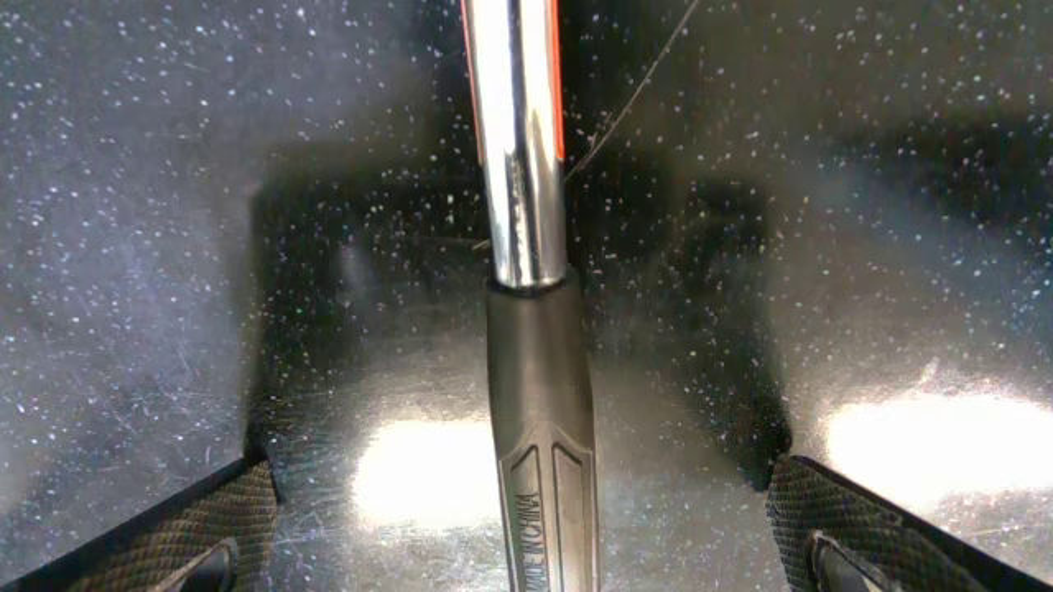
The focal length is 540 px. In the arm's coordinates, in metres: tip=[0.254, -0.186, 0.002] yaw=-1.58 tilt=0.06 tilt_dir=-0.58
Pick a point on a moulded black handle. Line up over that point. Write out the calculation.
Moulded black handle: at (542, 430)
Spot straight below the gripper: (524, 466)
Gap right in the image ≈ 0.003 m
Gap up in the image ≈ 0.019 m
Image right, in the arm's axes = (cos(yaw), sin(yaw)) = (cos(-1.58), sin(-1.58)) = (-0.009, -1.000)
Image up, in the arm's axes = (-sin(yaw), cos(yaw)) = (1.000, -0.009)
Move = gap right * image right + gap up * image up = 0.003 * (-0.009, -1.000) + 0.019 * (1.000, -0.009) = (0.019, -0.003) m
Target = tip + move = (0.254, -0.186) + (0.019, -0.003) = (0.273, -0.189) m
Distance to move = sqrt(0.019^2 + (-0.003)^2) = 0.019 m
Lined up before moving (within 0.02 m)? 0.019 < 0.02, so yes
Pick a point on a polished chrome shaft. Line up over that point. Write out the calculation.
Polished chrome shaft: at (519, 150)
Spot straight below the gripper: (524, 466)
Gap right in the image ≈ -0.002 m
Gap up in the image ≈ 0.058 m
Image right, in the arm's axes = (cos(yaw), sin(yaw)) = (cos(-1.58), sin(-1.58)) = (-0.009, -1.000)
Image up, in the arm's axes = (-sin(yaw), cos(yaw)) = (1.000, -0.009)
Move = gap right * image right + gap up * image up = -0.002 * (-0.009, -1.000) + 0.058 * (1.000, -0.009) = (0.058, 0.001) m
Target = tip + move = (0.254, -0.186) + (0.058, 0.001) = (0.312, -0.185) m
Distance to move = sqrt(0.058^2 + 0.001^2) = 0.058 m
Lined up before moving (within 0.02 m)? 0.058 >= 0.02, so no
